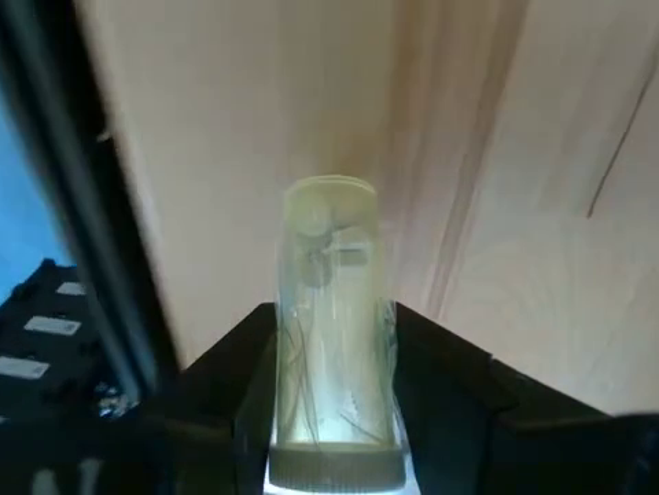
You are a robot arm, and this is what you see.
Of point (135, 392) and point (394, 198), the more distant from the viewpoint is point (135, 392).
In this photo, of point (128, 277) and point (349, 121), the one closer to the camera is point (349, 121).
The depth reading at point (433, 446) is 8.4cm.
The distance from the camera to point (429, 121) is 10.0cm.
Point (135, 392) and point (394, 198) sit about 14.4cm from each other.
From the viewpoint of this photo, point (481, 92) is 9.4cm away.
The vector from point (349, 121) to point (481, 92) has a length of 2.8cm.
